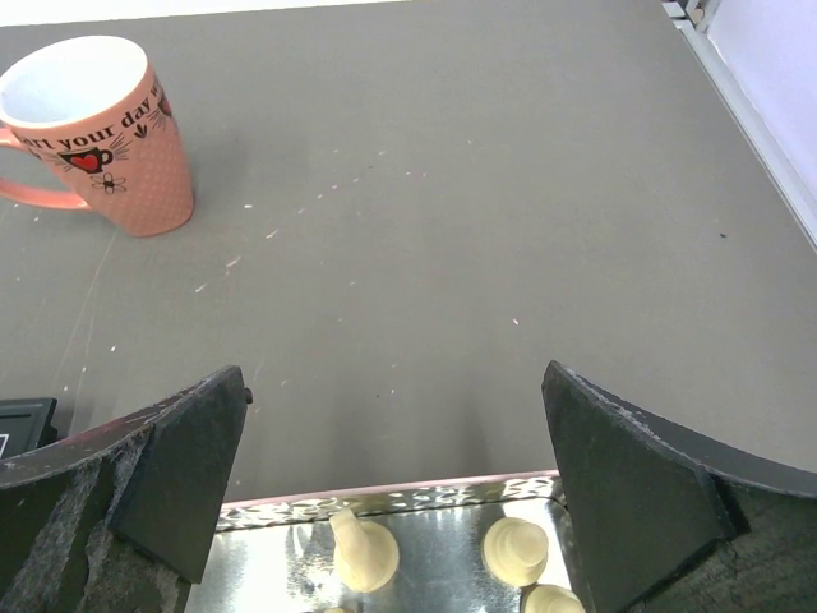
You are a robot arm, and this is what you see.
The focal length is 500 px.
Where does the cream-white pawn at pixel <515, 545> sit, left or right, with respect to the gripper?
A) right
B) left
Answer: A) right
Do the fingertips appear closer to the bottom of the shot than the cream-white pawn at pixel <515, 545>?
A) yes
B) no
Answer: B) no
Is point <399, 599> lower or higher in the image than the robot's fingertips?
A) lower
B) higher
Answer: A) lower
